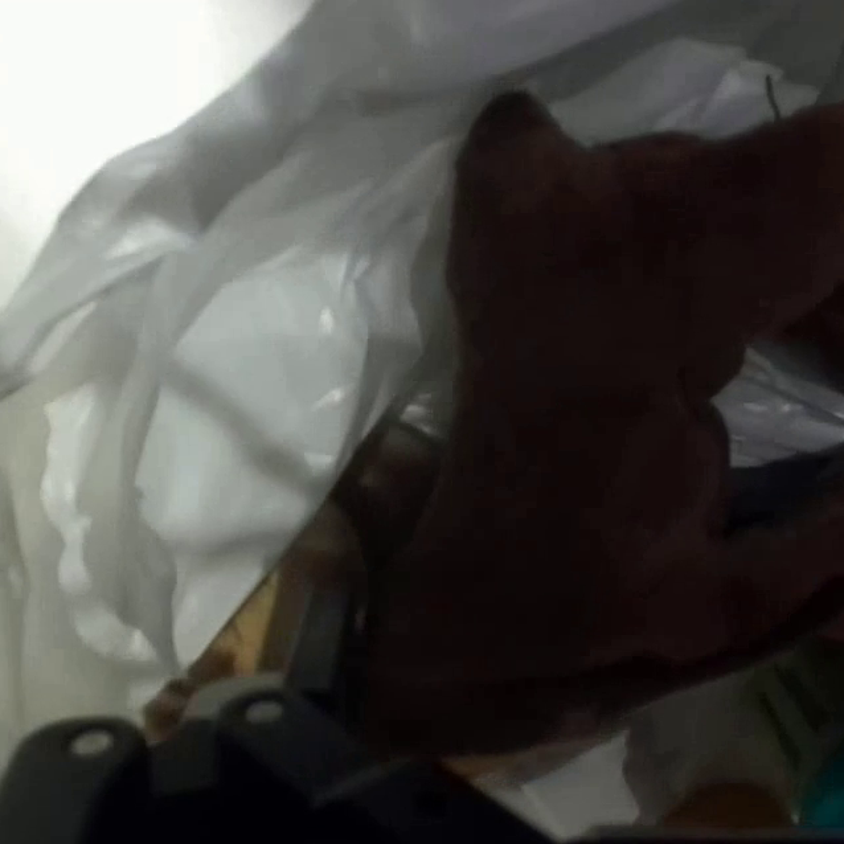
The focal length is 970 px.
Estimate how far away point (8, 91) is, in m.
0.185
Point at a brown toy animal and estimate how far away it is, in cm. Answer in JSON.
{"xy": [651, 249], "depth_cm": 14.5}
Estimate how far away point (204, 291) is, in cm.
16.7
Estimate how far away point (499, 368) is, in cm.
15.5
